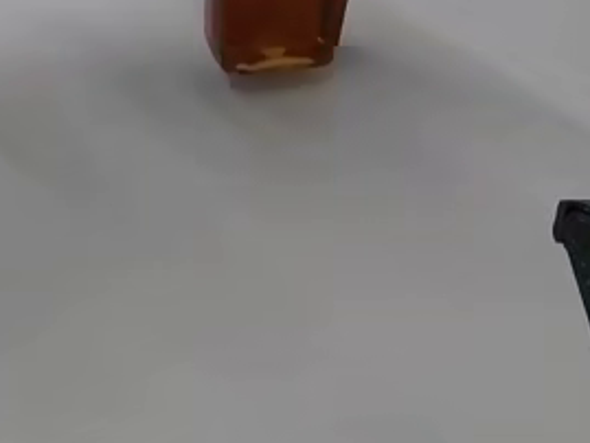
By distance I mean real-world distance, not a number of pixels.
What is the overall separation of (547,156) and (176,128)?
0.464ft

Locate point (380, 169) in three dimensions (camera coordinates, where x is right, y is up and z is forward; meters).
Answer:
(0.031, 0.019, 0.329)

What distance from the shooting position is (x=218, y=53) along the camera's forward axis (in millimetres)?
360

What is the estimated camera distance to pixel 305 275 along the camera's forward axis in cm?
28.9

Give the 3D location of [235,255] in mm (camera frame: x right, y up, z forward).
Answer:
(-21, -11, 294)

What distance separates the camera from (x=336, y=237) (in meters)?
0.302

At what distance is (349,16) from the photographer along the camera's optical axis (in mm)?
413

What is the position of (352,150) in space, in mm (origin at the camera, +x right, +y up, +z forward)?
(21, 28, 338)

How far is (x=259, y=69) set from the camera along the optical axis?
369mm

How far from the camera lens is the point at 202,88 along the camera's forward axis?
1.204 ft

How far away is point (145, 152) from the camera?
33.3 cm

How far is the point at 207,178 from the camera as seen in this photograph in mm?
323

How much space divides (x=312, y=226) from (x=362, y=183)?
3.1 centimetres

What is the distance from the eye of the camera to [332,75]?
376 mm
